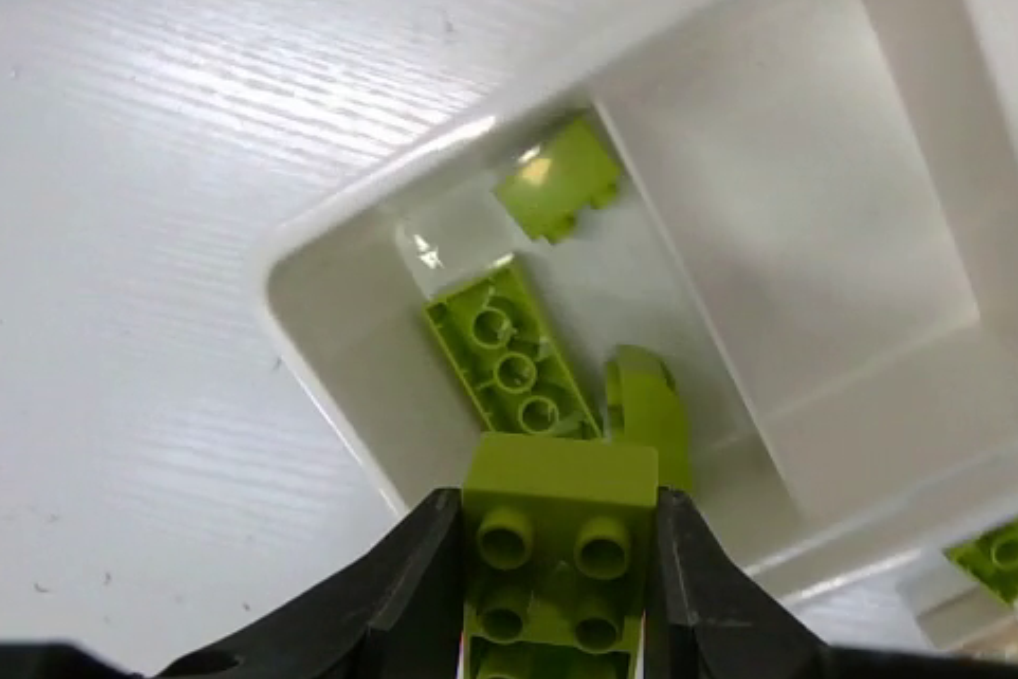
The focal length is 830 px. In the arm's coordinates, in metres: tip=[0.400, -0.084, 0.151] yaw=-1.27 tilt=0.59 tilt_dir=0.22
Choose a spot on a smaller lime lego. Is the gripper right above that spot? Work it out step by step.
Smaller lime lego: pixel (557, 512)
Spot straight below the gripper: (539, 513)
Offset right in the picture ≈ 0.002 m
Offset up in the picture ≈ 0.007 m
Picture right, in the arm's axes = (cos(yaw), sin(yaw)) = (cos(-1.27), sin(-1.27)) = (0.296, -0.955)
Picture up, in the arm's axes = (-sin(yaw), cos(yaw)) = (0.955, 0.296)
Move = offset right · picture right + offset up · picture up = 0.002 · (0.296, -0.955) + 0.007 · (0.955, 0.296) = (0.007, 0.000) m
Goal = tip + move = (0.400, -0.084) + (0.007, 0.000) = (0.407, -0.084) m
Length of the move = √(0.007² + 0.000²) = 0.007 m
Lined up (within 0.02 m)? 0.007 < 0.02, so yes
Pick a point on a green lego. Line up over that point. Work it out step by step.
Green lego: pixel (566, 174)
Spot straight below the gripper: (539, 513)
Offset right in the picture ≈ 0.008 m
Offset up in the picture ≈ 0.057 m
Picture right, in the arm's axes = (cos(yaw), sin(yaw)) = (cos(-1.27), sin(-1.27)) = (0.296, -0.955)
Picture up, in the arm's axes = (-sin(yaw), cos(yaw)) = (0.955, 0.296)
Move = offset right · picture right + offset up · picture up = 0.008 · (0.296, -0.955) + 0.057 · (0.955, 0.296) = (0.057, 0.009) m
Goal = tip + move = (0.400, -0.084) + (0.057, 0.009) = (0.457, -0.075) m
Length of the move = √(0.057² + 0.009²) = 0.058 m
Lined up before the move (within 0.02 m)? 0.058 ≥ 0.02, so no
